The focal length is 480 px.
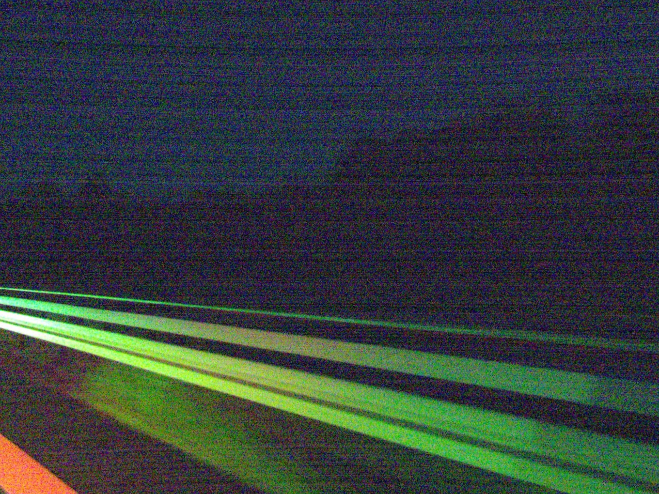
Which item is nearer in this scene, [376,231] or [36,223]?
[376,231]

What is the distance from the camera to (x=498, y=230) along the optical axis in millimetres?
27435

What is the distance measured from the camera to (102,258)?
200 feet

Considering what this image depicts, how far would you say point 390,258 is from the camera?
1253 inches

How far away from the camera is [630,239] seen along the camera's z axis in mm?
22822

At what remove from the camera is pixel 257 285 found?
34.1 m

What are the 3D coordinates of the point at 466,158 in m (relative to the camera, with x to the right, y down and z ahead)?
(8.88, -5.57, 31.55)

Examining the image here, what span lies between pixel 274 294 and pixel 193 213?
2145cm

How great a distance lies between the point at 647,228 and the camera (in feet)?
73.0

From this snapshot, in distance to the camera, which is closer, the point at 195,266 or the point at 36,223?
the point at 195,266

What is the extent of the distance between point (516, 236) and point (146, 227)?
42.0 meters

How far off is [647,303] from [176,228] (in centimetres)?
4382

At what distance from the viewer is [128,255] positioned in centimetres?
5712

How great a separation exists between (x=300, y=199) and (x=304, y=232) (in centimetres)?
340

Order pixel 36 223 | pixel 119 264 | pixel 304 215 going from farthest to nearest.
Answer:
pixel 36 223 → pixel 119 264 → pixel 304 215

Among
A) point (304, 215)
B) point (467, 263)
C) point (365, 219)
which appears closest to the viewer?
point (467, 263)

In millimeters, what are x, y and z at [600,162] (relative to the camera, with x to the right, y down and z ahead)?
(14248, -4335, 25586)

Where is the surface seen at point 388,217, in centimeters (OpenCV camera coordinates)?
(395, -196, 3255)

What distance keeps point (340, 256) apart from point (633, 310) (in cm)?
2009

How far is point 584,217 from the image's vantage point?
24453mm

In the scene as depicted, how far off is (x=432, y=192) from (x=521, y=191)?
5438mm

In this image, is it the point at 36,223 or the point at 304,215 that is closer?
the point at 304,215

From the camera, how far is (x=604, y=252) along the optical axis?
23.1 metres
